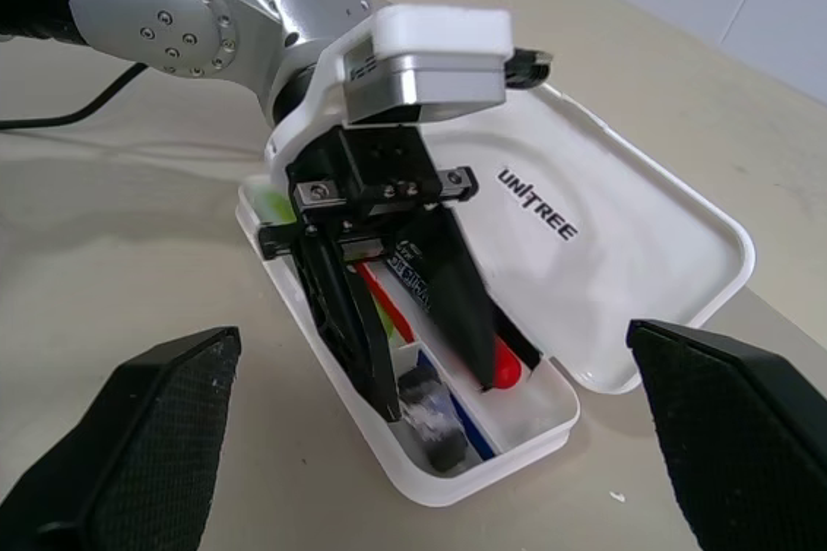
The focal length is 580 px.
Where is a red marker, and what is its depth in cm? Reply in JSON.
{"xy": [503, 369], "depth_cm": 24.0}
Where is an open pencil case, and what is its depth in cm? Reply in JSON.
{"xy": [516, 440], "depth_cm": 22.8}
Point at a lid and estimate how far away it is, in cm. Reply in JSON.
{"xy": [617, 252], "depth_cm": 25.2}
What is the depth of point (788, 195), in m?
0.443
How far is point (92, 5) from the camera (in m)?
0.218
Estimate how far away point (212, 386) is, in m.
0.090
